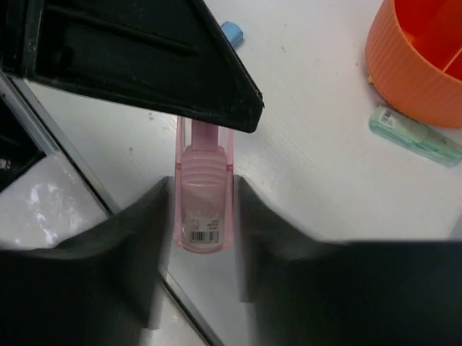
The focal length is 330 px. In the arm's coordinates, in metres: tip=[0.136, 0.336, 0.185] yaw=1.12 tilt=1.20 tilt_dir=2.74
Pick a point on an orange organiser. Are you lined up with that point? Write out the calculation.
Orange organiser: at (426, 90)
Going straight down, the gripper lands at: (202, 185)
Error right in the picture ≈ 0.157 m
Error up in the picture ≈ 0.091 m
Picture right, in the arm's axes = (cos(yaw), sin(yaw)) = (cos(1.12), sin(1.12)) = (0.436, 0.900)
Picture up, in the arm's axes = (-sin(yaw), cos(yaw)) = (-0.900, 0.436)
Move = error right · picture right + error up · picture up = 0.157 · (0.436, 0.900) + 0.091 · (-0.900, 0.436) = (-0.013, 0.181) m
New position = tip + move = (0.136, 0.336) + (-0.013, 0.181) = (0.123, 0.517) m
Length of the move = √((-0.013)² + 0.181²) = 0.181 m
Lined up (within 0.02 m)? 0.181 ≥ 0.02, so no
